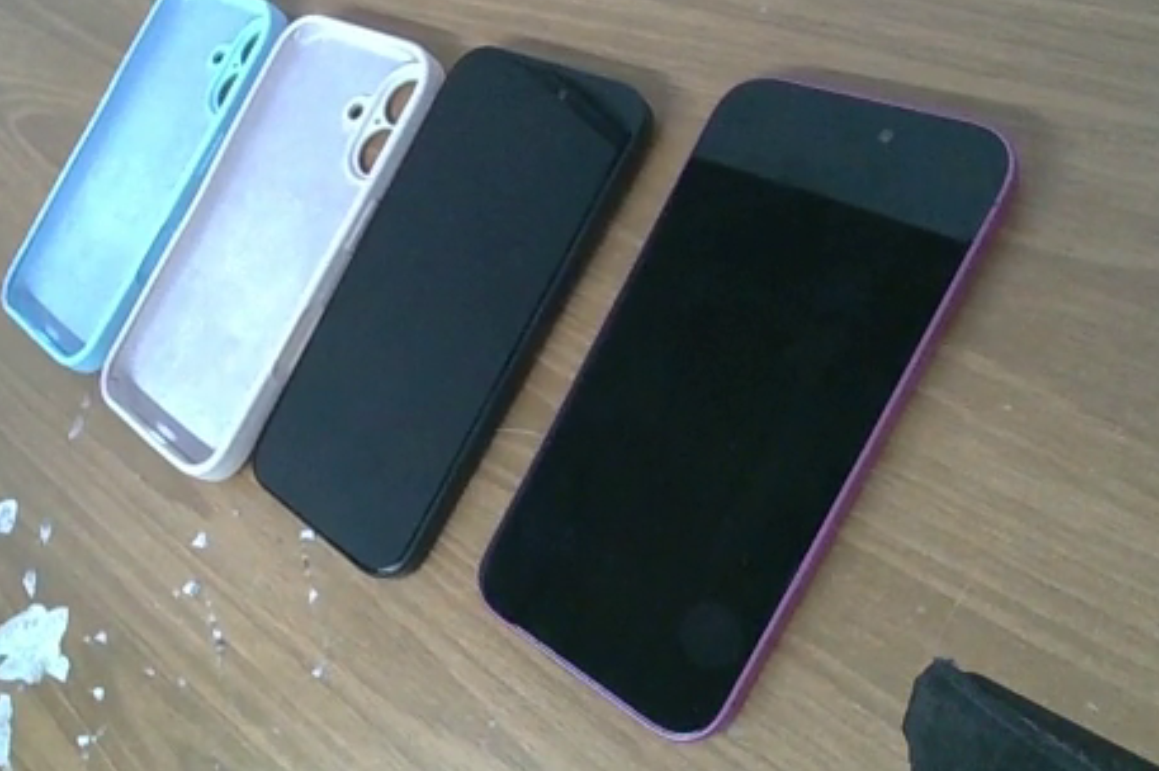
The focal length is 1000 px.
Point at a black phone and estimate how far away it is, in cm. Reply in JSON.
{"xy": [516, 168], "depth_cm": 27.3}
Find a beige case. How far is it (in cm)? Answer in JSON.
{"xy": [216, 333], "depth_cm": 33.0}
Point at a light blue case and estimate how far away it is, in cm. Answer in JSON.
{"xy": [120, 199], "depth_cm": 38.0}
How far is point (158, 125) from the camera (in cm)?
37.9
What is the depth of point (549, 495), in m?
0.244
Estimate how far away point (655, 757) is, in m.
0.221
